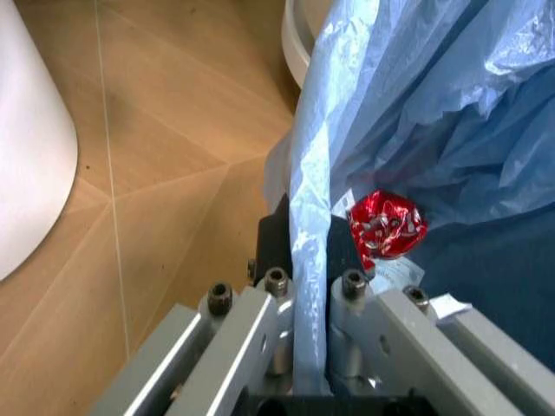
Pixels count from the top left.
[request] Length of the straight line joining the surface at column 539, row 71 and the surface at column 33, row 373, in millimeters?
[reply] It's about 542mm.
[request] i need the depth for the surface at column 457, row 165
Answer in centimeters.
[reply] Estimated at 20.2cm.
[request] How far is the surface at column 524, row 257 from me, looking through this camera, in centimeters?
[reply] About 18.6cm from the camera.
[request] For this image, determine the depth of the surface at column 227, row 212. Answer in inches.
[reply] Somewhere near 18.5in.
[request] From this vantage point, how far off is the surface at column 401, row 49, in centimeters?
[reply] Estimated at 15.5cm.
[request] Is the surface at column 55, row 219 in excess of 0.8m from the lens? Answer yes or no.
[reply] no
